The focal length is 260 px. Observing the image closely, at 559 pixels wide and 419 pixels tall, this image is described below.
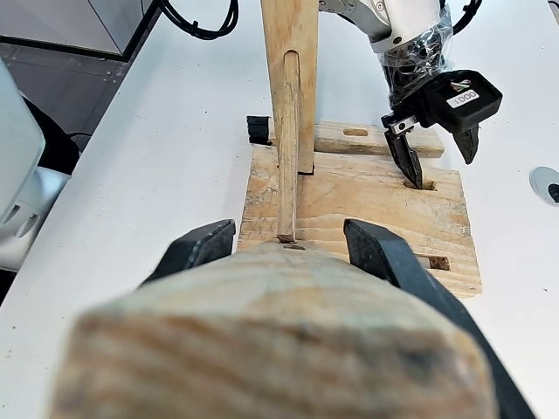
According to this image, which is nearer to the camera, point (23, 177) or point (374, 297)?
point (374, 297)

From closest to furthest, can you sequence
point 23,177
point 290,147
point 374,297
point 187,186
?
point 374,297 → point 290,147 → point 23,177 → point 187,186

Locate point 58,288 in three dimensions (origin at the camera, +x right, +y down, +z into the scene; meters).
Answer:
(-0.203, 0.061, 0.238)

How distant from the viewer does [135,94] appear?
329mm

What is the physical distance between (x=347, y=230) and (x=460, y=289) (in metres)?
0.18

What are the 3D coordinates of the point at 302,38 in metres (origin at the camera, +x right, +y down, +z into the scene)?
(0.011, -0.108, 0.157)

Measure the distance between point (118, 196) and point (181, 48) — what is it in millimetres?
232

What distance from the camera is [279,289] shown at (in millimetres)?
65

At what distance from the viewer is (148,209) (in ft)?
0.89

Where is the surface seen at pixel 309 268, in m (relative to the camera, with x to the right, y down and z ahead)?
(0.007, 0.013, 0.074)

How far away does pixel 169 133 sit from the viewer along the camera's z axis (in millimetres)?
309

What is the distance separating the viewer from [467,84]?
226 mm

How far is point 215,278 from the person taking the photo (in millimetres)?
68

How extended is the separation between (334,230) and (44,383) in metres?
0.27

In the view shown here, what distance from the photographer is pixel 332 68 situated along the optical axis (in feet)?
1.19

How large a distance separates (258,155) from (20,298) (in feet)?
0.82

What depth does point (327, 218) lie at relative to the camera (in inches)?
9.58

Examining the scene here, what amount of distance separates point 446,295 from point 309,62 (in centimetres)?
15.1

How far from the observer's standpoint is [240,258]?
7.9 centimetres

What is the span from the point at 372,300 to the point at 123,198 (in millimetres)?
287

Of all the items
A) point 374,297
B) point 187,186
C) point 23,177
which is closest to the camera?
point 374,297

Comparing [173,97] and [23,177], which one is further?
[173,97]

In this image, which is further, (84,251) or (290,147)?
(84,251)
